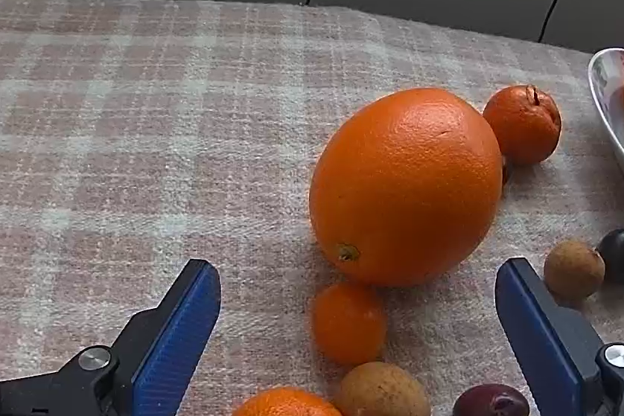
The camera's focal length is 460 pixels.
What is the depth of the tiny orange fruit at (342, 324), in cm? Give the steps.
Actual span ≈ 2.5 cm
Edge pixels: (310, 324), (387, 324)
Apparent span = 387 - 310 = 77 px
Distance = focal length * actual span / apparent span = 460 * 2.5 / 77 = 14.9 cm
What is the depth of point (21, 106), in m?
0.176
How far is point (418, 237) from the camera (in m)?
0.136
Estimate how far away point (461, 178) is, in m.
0.140
